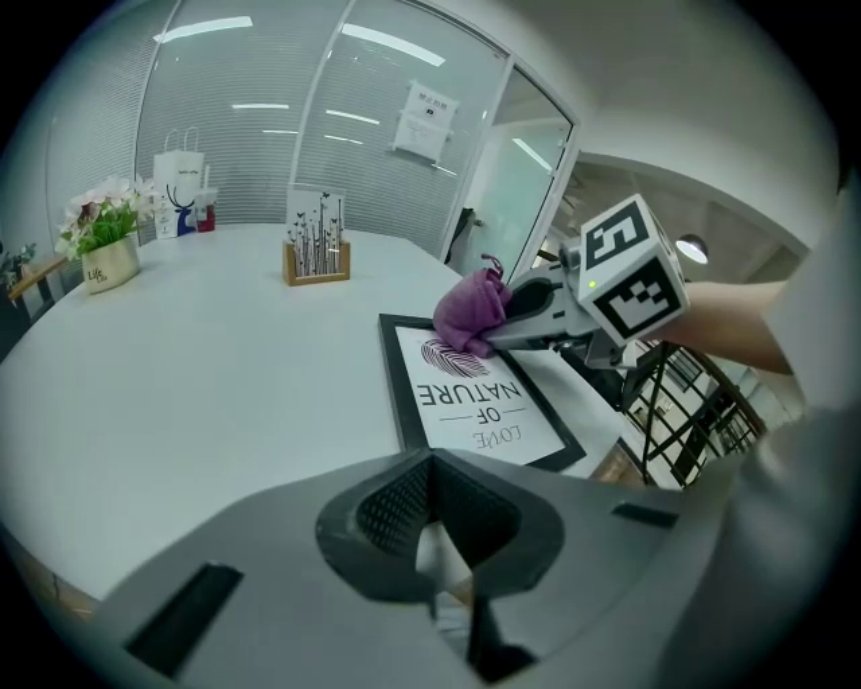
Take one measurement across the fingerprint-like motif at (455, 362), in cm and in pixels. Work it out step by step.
True size ≈ 7.1 cm
Opposite edges: (421, 344), (482, 376)
Size in pixels = √((482 - 421)² + (376 - 344)²) = 69 px
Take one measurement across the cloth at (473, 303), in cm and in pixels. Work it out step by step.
True size ≈ 6.6 cm
Opposite edges: (447, 293), (505, 316)
Size in pixels = √((505 - 447)² + (316 - 293)²) = 62 px
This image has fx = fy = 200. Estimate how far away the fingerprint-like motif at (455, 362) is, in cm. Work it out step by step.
Depth = focal length · true size / size in pixels = 200 · 7.1 / 69 = 20.6 cm
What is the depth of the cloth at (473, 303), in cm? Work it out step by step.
Depth = focal length · true size / size in pixels = 200 · 6.6 / 62 = 21.3 cm
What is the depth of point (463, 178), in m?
1.179
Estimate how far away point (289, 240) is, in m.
0.231
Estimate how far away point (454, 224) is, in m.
1.371
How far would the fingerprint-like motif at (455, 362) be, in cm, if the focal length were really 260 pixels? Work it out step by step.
Depth = focal length · true size / size in pixels = 260 · 7.1 / 69 = 26.8 cm
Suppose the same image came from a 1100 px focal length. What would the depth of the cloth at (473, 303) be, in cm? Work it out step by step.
Depth = focal length · true size / size in pixels = 1100 · 6.6 / 62 = 117.1 cm
